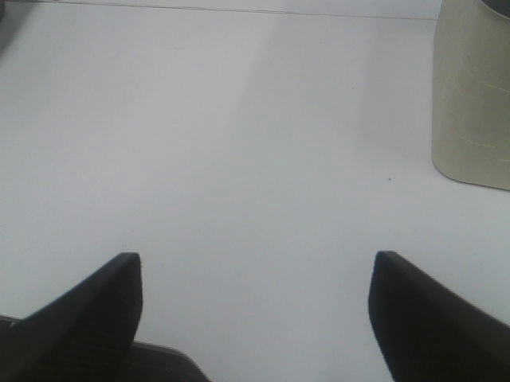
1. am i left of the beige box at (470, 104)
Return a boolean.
true
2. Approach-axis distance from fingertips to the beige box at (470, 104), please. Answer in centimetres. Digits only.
26.6
